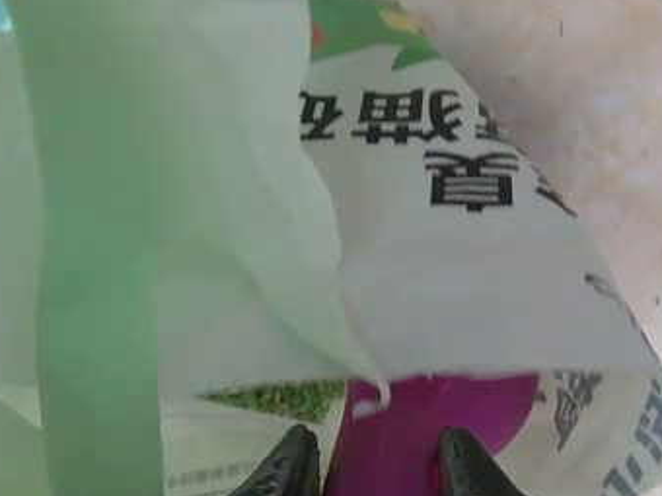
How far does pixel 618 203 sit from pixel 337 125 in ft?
0.64

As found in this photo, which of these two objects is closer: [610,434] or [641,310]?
[610,434]

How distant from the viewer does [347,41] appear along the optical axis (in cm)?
23.6

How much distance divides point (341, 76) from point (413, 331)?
96mm

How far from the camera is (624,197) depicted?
34.7 cm

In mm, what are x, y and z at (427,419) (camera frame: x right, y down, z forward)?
(18, 31, 136)

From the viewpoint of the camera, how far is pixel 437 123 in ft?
0.65

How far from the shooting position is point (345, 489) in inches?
4.67

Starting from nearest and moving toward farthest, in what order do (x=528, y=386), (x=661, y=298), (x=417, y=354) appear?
(x=417, y=354) < (x=528, y=386) < (x=661, y=298)

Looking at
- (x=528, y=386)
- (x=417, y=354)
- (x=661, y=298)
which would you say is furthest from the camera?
(x=661, y=298)

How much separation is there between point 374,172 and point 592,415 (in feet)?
0.25

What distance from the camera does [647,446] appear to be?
0.541 feet

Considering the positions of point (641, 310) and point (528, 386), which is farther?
point (641, 310)

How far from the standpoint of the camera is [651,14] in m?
0.34

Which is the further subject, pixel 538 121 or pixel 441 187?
pixel 538 121

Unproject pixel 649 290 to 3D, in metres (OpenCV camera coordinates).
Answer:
(0.150, 0.020, 0.348)

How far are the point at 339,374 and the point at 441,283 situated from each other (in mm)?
31

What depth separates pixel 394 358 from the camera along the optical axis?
145 millimetres

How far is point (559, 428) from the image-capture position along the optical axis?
16.8 cm

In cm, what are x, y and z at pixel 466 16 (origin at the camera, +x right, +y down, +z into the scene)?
(6.3, -10.5, 35.8)

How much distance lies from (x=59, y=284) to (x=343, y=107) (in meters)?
0.11

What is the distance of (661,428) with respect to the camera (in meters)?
0.17

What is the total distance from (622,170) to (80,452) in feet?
0.97
